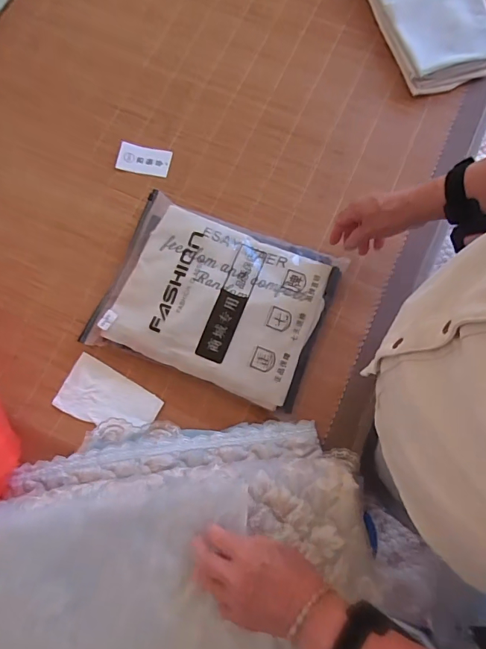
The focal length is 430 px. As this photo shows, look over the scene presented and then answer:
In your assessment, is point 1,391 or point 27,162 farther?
point 27,162

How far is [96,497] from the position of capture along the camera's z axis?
507mm

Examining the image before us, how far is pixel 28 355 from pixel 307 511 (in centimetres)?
48.2

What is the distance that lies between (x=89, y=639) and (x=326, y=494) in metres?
0.31

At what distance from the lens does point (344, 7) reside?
868 mm

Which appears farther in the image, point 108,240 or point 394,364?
point 108,240

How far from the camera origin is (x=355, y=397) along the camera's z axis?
2.122ft

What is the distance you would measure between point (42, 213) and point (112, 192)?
124 millimetres

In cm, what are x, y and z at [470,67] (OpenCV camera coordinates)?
(41.6, -46.9, 78.9)

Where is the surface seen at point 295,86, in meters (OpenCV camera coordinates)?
(0.099, -0.447, 0.811)

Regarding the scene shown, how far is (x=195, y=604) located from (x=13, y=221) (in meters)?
0.65

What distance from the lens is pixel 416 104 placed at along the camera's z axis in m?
0.79

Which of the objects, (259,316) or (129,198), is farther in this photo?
(129,198)

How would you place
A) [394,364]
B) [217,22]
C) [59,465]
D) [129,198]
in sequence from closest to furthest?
[394,364], [59,465], [129,198], [217,22]

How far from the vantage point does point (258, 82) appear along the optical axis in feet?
2.67

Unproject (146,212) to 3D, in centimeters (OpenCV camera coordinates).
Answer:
(-16.2, -18.8, 72.4)

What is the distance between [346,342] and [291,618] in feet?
1.24

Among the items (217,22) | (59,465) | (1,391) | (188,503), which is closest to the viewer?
(188,503)

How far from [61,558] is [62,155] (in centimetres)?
63.9

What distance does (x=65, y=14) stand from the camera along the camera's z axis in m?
0.88

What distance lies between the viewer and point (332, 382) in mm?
648

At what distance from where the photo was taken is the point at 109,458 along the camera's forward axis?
1.919 ft

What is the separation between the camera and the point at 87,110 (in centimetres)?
80.1
